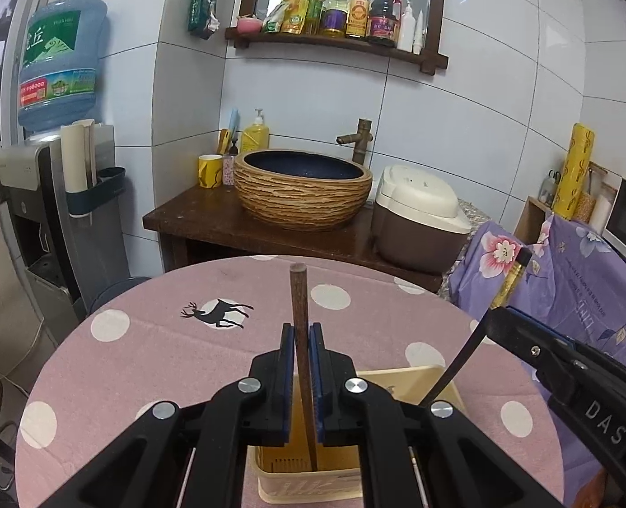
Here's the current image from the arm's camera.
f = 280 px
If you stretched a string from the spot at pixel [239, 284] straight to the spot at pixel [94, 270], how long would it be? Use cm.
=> 56.9
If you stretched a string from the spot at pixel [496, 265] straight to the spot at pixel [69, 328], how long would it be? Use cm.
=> 128.1
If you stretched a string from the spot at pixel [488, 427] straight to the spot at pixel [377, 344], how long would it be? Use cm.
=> 22.1
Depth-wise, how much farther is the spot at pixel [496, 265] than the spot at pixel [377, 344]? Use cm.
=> 16.1
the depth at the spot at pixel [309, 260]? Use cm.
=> 57.5
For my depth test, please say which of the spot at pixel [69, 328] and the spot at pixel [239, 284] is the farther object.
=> spot at pixel [69, 328]
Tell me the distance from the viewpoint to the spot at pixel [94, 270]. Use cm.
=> 65.8
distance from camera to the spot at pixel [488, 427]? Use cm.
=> 27.2
